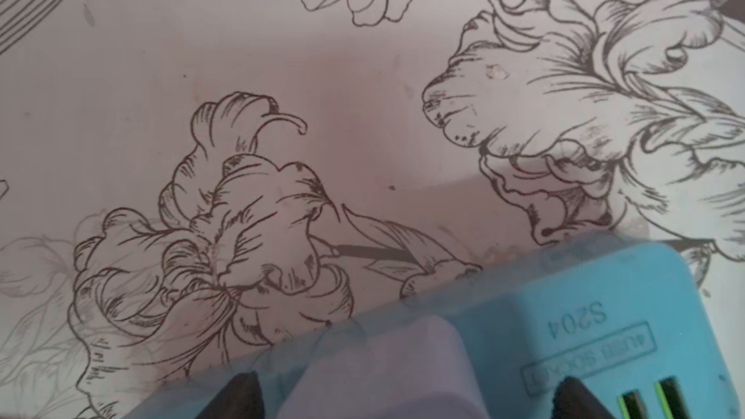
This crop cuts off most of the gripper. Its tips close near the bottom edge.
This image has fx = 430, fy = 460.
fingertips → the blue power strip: 5 cm.
